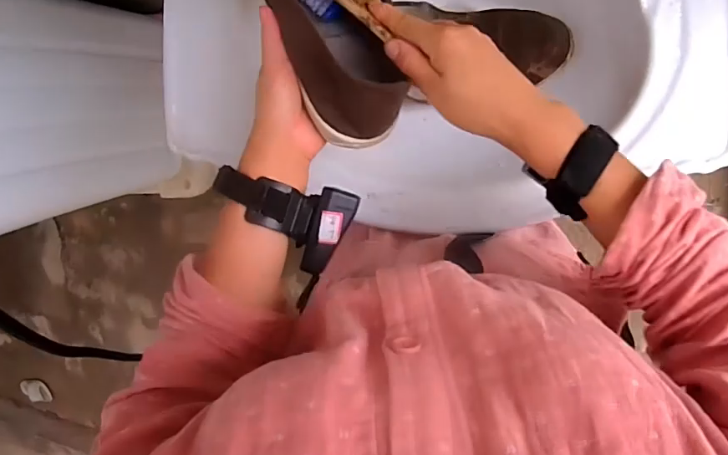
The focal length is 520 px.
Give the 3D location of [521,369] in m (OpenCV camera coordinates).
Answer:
(0.068, 0.062, 0.212)

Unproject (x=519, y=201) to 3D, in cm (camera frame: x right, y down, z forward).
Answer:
(15.7, -2.7, 50.2)

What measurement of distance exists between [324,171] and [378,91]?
0.20 metres

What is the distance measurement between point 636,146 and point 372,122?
0.861 ft

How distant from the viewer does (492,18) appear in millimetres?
553

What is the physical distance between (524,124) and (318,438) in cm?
22.7

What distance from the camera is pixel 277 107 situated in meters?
0.38

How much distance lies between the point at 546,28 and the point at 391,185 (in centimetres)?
24.9

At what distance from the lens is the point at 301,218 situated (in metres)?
0.40

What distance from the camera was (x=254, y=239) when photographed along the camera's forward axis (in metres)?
0.37

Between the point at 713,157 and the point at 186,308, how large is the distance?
49.6cm

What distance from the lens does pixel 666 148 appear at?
43.5 cm

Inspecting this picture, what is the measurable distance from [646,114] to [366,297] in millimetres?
335

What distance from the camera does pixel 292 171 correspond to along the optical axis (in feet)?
1.29

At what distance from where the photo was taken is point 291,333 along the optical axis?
1.263 feet

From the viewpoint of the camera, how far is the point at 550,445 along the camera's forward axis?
0.18 m

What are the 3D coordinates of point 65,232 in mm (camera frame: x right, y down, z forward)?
(-997, 10, 1503)

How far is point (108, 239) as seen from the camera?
1.49 metres
